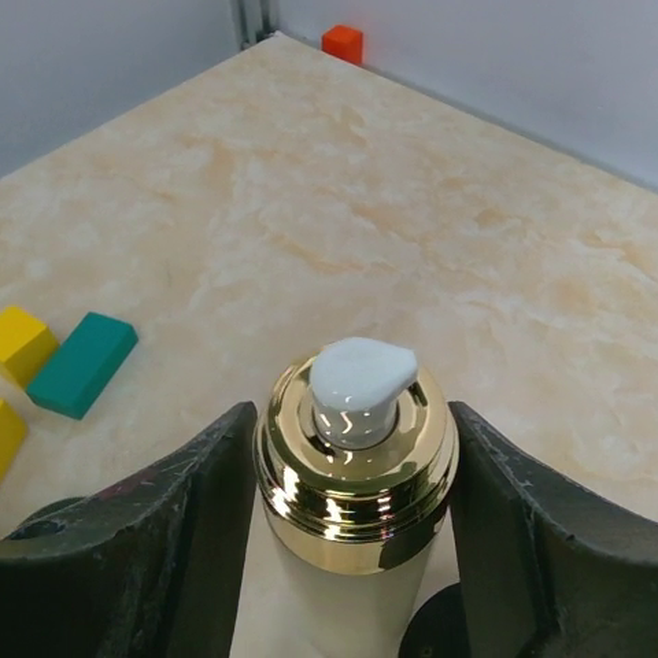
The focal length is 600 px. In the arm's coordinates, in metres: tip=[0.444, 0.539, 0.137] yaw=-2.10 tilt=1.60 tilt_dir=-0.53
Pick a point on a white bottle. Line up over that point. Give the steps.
White bottle: pixel (357, 428)
Where the gripper would land: (350, 572)
Error right in the image ≈ 0.002 m
Error up in the image ≈ -0.027 m (measured parallel to the ground, though from here the point appears above the landing spot)
Image right, in the arm's axes = (cos(yaw), sin(yaw)) = (cos(-2.10), sin(-2.10)) = (-0.505, -0.863)
Image up, in the arm's axes = (-sin(yaw), cos(yaw)) = (0.863, -0.505)
Move = error right · image right + error up · image up = 0.002 · (-0.505, -0.863) + (-0.027) · (0.863, -0.505) = (-0.024, 0.012) m
Target = tip + move = (0.444, 0.539) + (-0.024, 0.012) = (0.420, 0.551) m
Distance to move = √((-0.024)² + 0.012²) = 0.027 m
Lined up to begin with (within 0.02 m)? 0.027 ≥ 0.02, so no
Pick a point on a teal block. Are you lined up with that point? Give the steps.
Teal block: pixel (66, 387)
Where the gripper would land: (350, 572)
Error right in the image ≈ -0.128 m
Error up in the image ≈ 0.073 m
Image right, in the arm's axes = (cos(yaw), sin(yaw)) = (cos(-2.10), sin(-2.10)) = (-0.505, -0.863)
Image up, in the arm's axes = (-sin(yaw), cos(yaw)) = (0.863, -0.505)
Move = error right · image right + error up · image up = -0.128 · (-0.505, -0.863) + 0.073 · (0.863, -0.505) = (0.128, 0.074) m
Target = tip + move = (0.444, 0.539) + (0.128, 0.074) = (0.572, 0.613) m
Distance to move = √(0.128² + 0.074²) = 0.148 m
Lined up (within 0.02 m)? 0.148 ≥ 0.02, so no
